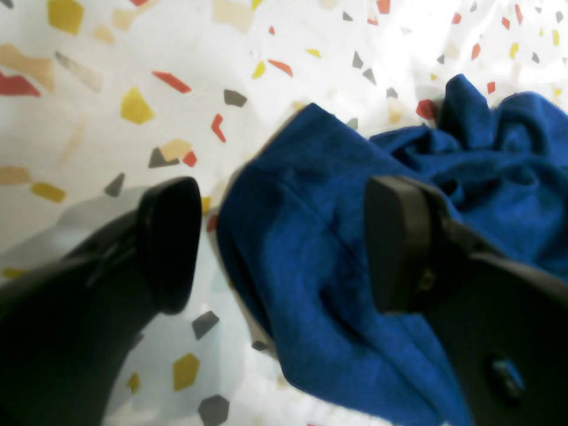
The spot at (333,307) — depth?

0.151 m

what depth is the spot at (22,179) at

0.112 m

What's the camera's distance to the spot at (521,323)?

0.060 m

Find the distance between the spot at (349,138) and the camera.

0.148 m

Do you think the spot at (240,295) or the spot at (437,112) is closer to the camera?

the spot at (240,295)

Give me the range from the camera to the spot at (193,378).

0.136 m

